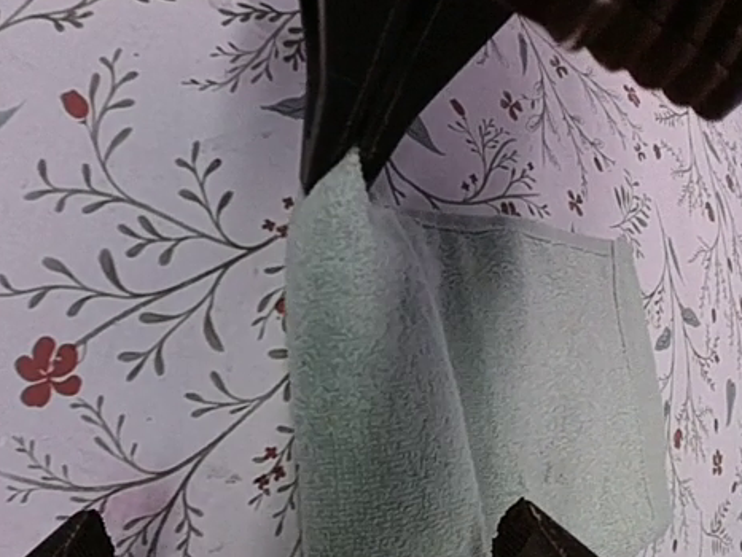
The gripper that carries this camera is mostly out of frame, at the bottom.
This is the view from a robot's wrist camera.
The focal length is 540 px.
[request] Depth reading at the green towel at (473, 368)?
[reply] The depth is 6.9 in.
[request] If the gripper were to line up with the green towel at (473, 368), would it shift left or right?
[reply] Right, as far as I can tell.
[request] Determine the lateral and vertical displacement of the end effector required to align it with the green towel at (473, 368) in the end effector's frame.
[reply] It's 2.3 in to the right and 0.8 in down in the gripper's frame.
